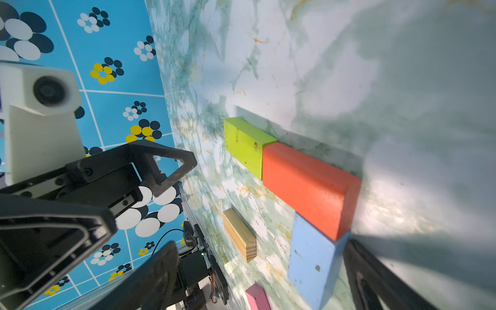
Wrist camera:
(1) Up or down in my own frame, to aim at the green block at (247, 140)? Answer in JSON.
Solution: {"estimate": "up"}
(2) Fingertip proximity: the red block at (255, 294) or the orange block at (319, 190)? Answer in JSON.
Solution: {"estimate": "orange block"}
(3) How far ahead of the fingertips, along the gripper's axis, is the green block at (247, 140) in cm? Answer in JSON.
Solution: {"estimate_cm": 5.5}
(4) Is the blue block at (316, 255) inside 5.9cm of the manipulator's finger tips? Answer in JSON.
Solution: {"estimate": true}
